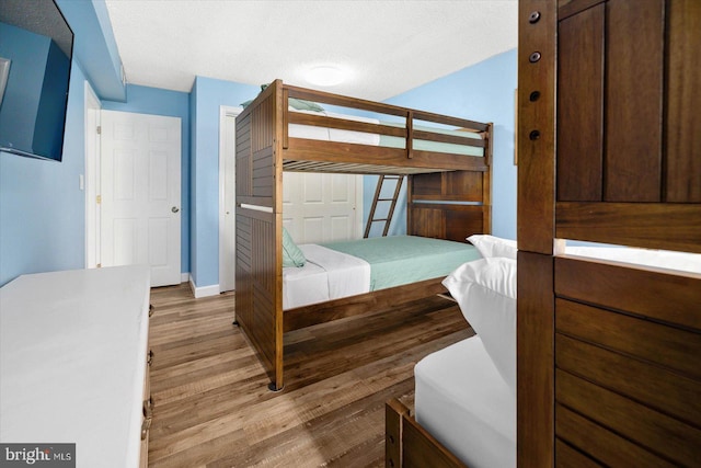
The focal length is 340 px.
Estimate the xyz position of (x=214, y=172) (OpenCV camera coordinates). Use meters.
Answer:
(-1.47, -0.66, 3.66)

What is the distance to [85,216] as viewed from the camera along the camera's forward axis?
2879 mm

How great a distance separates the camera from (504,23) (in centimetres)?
246

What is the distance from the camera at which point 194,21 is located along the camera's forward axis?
2.42 metres

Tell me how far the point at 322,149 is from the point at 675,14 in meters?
1.74

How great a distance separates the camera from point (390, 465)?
1067mm

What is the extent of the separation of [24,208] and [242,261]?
1.33m

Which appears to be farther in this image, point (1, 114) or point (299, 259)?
point (299, 259)

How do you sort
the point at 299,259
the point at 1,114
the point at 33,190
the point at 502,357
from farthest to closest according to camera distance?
the point at 299,259, the point at 33,190, the point at 1,114, the point at 502,357

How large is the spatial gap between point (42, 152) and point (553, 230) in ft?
5.65

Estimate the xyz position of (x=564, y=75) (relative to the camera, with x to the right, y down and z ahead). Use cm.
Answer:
(32, -24, 51)

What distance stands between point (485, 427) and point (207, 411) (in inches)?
57.4

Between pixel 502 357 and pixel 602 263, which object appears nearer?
pixel 602 263

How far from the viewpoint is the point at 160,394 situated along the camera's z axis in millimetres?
1854

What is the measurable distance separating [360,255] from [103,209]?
9.71 feet

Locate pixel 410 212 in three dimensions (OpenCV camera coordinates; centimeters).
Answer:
(69, -25, 394)

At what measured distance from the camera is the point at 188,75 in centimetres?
344

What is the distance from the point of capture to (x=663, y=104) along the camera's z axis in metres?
0.41

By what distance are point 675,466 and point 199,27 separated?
3.15 metres

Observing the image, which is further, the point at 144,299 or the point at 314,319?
the point at 314,319

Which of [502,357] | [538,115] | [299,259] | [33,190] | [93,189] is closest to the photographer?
[538,115]

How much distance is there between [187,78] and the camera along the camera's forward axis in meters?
3.53

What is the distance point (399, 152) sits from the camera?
7.84 ft
